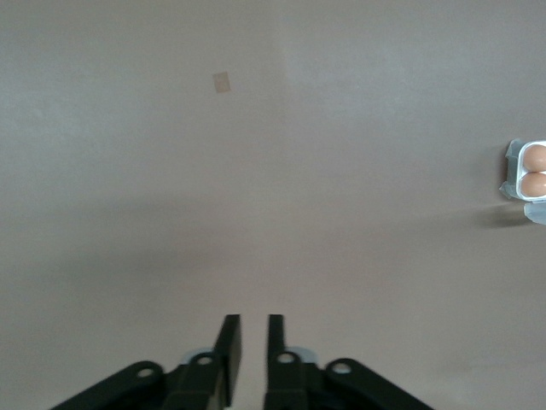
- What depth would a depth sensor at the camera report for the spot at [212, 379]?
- 10.8 cm
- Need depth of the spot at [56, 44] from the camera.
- 50.2 cm
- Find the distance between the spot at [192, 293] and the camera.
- 60.0 cm
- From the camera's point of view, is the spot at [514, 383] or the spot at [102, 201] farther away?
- the spot at [514, 383]
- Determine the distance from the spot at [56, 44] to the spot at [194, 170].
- 27.8 cm
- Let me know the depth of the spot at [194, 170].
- 55.2 cm
